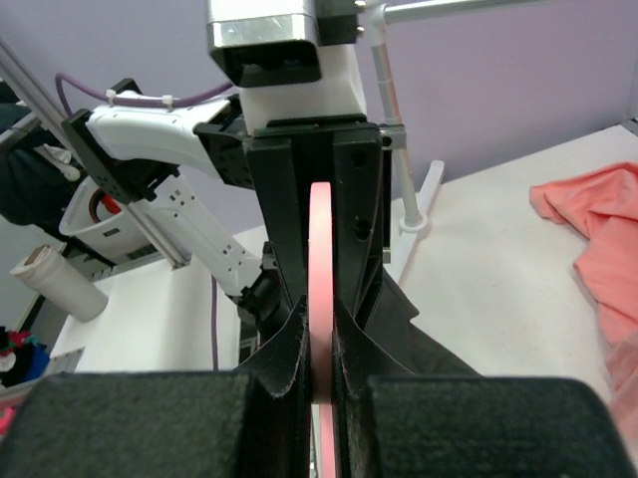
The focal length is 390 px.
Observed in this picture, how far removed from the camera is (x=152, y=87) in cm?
66.1

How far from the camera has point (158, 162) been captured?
481 mm

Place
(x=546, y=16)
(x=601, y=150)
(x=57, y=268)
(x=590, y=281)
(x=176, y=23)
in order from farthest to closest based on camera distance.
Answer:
(x=57, y=268) → (x=601, y=150) → (x=546, y=16) → (x=176, y=23) → (x=590, y=281)

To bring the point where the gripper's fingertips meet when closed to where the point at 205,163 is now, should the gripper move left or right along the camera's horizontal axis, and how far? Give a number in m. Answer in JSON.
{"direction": "left", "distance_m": 0.105}

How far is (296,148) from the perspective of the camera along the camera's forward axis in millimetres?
182

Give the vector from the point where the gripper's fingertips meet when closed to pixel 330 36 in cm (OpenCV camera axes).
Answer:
(0.3, -9.8, 0.0)

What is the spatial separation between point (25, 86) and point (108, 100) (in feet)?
1.031

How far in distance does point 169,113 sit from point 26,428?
368 mm

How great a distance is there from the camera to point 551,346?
0.536 metres

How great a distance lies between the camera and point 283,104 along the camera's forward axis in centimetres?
18.4

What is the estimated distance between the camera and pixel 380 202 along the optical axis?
18.9 centimetres

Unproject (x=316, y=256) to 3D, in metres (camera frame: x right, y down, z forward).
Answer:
(-0.003, 0.003, 0.116)

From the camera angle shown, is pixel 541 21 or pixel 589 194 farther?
pixel 541 21

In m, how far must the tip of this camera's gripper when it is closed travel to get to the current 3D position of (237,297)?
0.474

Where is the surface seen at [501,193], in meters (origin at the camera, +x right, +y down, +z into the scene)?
(0.340, -0.100, 0.759)

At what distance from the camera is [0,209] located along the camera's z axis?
1550 millimetres

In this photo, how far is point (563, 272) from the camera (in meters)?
0.604

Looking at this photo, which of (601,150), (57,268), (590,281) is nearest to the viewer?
(590,281)

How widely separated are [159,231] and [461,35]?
2.380 ft

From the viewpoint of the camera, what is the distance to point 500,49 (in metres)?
0.702

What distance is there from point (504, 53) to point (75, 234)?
109.8cm

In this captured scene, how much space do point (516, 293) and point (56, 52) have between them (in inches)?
32.04

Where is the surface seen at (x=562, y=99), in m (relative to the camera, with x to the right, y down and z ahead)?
(0.476, -0.295, 0.782)

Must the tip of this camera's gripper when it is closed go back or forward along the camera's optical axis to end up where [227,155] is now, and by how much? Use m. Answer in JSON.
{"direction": "forward", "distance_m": 0.166}

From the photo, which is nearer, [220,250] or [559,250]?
[220,250]

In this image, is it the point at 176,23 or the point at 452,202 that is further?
the point at 452,202

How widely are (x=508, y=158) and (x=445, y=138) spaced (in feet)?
0.553
